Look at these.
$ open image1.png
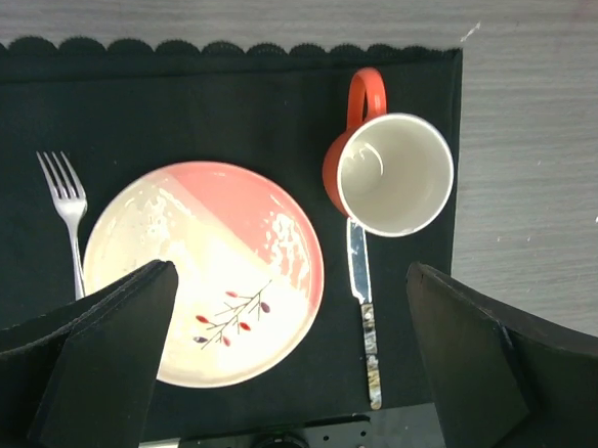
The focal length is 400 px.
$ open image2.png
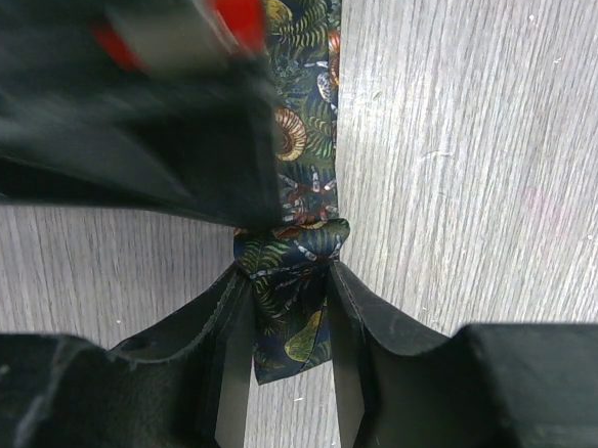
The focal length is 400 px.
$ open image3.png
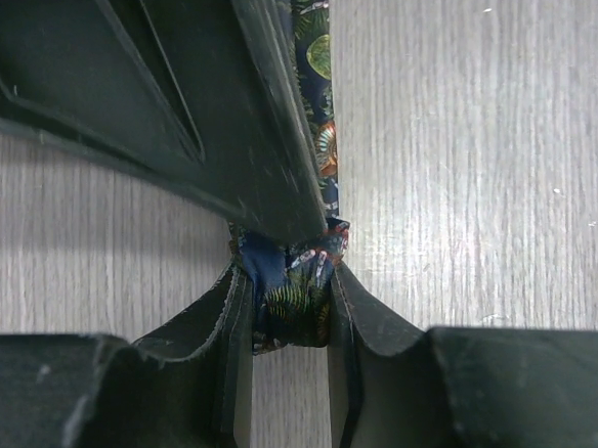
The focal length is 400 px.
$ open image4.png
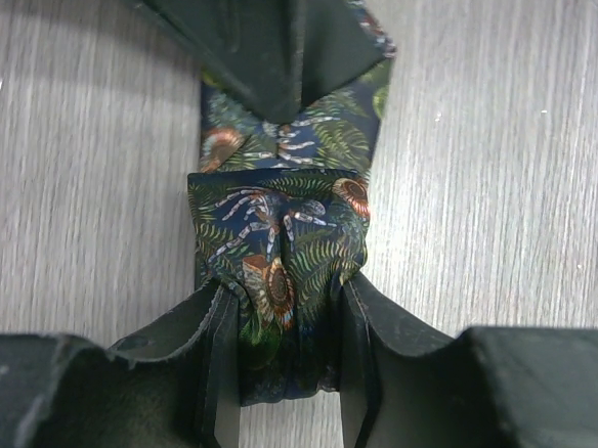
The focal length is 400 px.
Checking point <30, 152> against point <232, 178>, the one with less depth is point <232, 178>.
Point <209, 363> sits 8.0 centimetres from the camera.
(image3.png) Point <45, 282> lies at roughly 15.7 centimetres from the camera.
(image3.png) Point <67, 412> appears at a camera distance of 3.1 centimetres.
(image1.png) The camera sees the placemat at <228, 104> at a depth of 34.2 centimetres.
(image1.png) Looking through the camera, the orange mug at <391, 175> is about 34.4 centimetres away.
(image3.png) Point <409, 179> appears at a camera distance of 15.5 centimetres.
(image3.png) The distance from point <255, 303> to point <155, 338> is 4.9 centimetres.
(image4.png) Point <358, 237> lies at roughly 12.2 centimetres from the camera.
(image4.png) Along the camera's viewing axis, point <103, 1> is 16.2 centimetres out.
